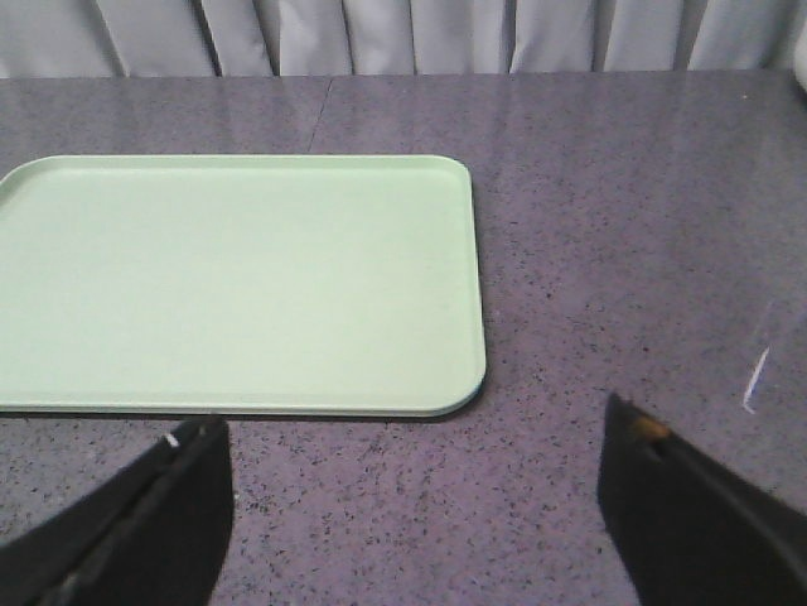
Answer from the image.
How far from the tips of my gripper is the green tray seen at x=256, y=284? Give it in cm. Estimated at 30.7 cm.
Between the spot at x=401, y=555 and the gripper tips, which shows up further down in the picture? The spot at x=401, y=555 is further down in the picture.
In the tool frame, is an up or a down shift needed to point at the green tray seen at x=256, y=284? It's down in the gripper's frame.
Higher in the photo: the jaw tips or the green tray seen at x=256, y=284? In the photo, the green tray seen at x=256, y=284 appears higher than the jaw tips.
